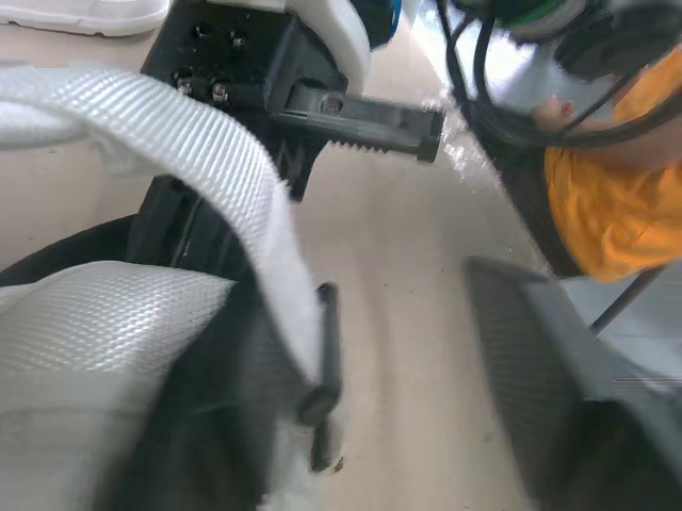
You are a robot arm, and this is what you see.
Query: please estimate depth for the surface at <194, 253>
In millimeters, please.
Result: ~104 millimeters
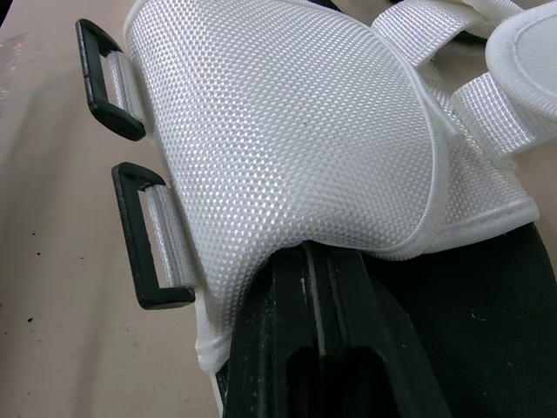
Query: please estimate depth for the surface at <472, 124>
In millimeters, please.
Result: ~102 millimeters
